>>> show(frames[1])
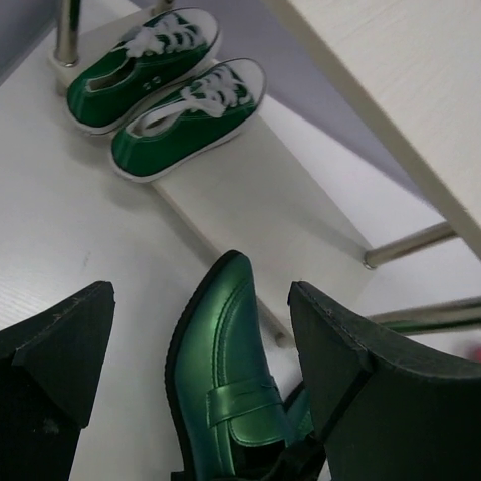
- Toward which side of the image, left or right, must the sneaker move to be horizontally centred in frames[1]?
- Right.
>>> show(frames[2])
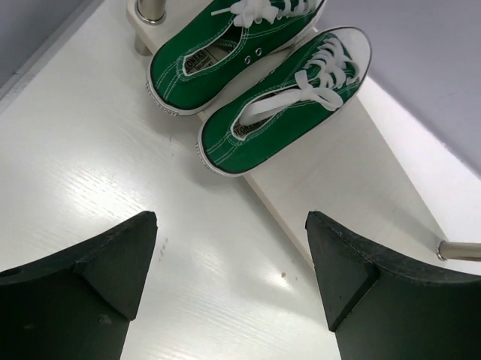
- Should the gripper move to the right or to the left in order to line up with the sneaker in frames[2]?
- Right.
